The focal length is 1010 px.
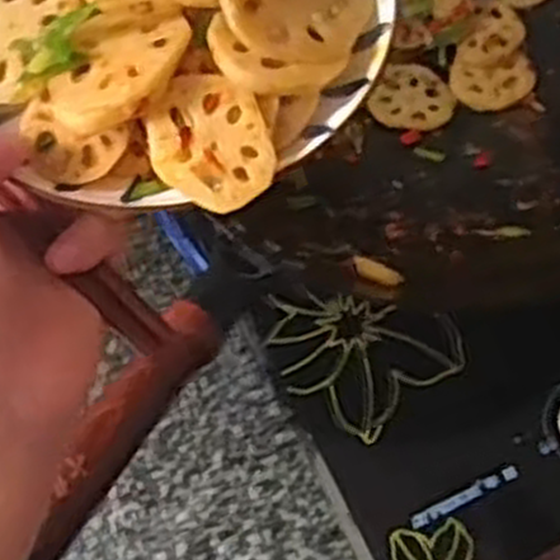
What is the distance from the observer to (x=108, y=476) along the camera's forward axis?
0.416m

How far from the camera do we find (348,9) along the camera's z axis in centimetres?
36.4

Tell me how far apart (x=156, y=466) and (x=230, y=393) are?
0.234 feet

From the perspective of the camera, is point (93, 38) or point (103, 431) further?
point (103, 431)

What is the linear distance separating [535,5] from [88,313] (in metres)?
0.422

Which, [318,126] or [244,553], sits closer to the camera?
[318,126]

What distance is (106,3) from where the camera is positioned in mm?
340

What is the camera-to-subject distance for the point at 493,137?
631 millimetres

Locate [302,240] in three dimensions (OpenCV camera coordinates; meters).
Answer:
(0.013, -0.022, 0.561)

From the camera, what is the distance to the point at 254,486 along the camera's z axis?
0.690 m

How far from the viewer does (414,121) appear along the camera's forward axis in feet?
2.050

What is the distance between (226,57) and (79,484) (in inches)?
7.16

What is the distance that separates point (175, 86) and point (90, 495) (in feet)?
0.564

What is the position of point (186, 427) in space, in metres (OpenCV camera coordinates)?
(-0.065, 0.101, 0.704)

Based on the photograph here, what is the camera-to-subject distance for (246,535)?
2.243 feet

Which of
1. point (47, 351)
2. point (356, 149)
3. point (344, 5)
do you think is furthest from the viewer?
point (356, 149)

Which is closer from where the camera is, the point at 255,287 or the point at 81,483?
the point at 81,483

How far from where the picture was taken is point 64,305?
1.130 feet

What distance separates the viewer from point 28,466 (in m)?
0.319

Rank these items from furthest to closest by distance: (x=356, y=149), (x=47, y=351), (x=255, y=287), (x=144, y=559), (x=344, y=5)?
(x=144, y=559) → (x=356, y=149) → (x=255, y=287) → (x=344, y=5) → (x=47, y=351)

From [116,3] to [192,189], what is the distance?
0.232 ft

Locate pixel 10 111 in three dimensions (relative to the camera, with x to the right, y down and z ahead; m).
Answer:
(-0.097, -0.061, 0.358)

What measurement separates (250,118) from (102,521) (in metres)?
0.419
